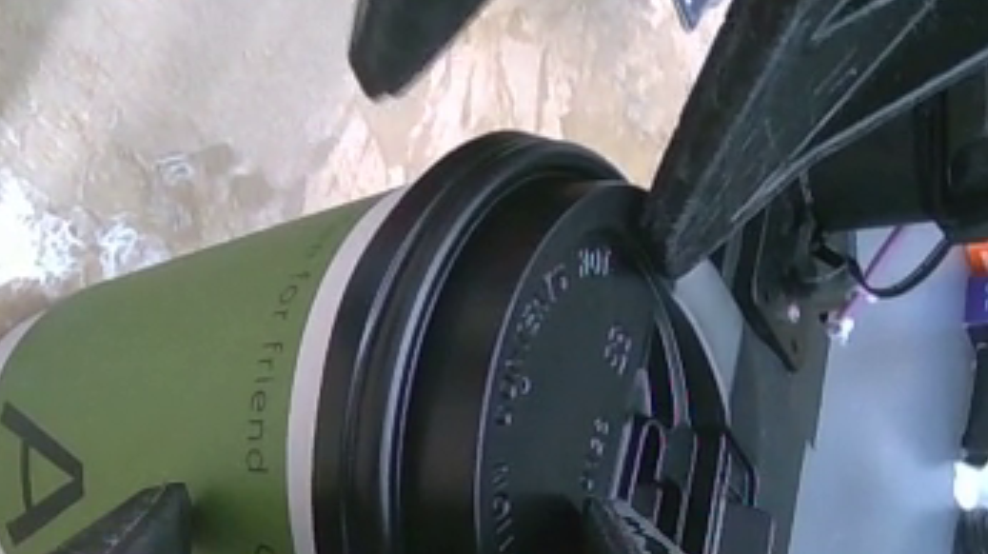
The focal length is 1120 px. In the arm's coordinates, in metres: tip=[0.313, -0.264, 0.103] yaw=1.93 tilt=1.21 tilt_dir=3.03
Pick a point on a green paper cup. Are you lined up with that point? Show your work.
Green paper cup: pixel (395, 386)
Going straight down, the gripper lands at: (379, 515)
Error right in the picture ≈ -0.018 m
Error up in the picture ≈ 0.015 m
Picture right, in the arm's axes = (cos(yaw), sin(yaw)) = (cos(1.93), sin(1.93)) = (-0.352, 0.936)
Picture up, in the arm's axes = (-sin(yaw), cos(yaw)) = (-0.936, -0.352)
Move = error right × picture right + error up × picture up = -0.018 × (-0.352, 0.936) + 0.015 × (-0.936, -0.352) = (-0.008, -0.022) m
Target = tip + move = (0.313, -0.264) + (-0.008, -0.022) = (0.305, -0.286) m
Distance to move = √((-0.008)² + (-0.022)²) = 0.023 m
Lined up (within 0.02 m)? 0.023 ≥ 0.02, so no
